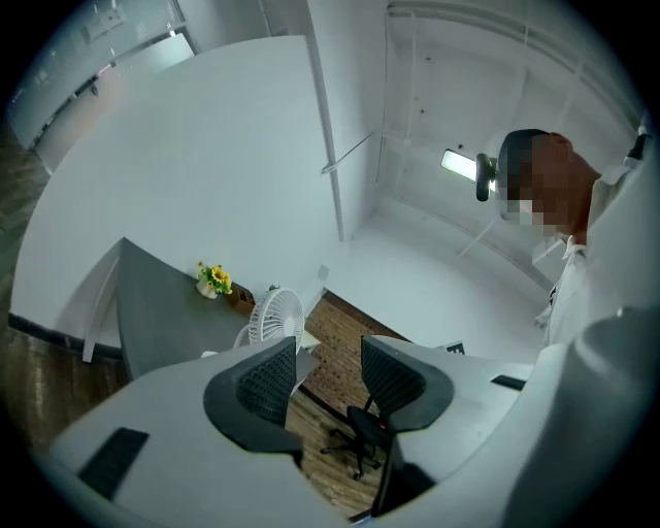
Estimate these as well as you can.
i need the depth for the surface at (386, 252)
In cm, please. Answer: 234.1 centimetres
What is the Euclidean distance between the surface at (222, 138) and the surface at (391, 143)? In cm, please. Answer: 200.6 centimetres
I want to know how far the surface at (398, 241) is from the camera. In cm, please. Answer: 239.5 centimetres
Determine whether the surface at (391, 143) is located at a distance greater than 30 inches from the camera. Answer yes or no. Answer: Yes
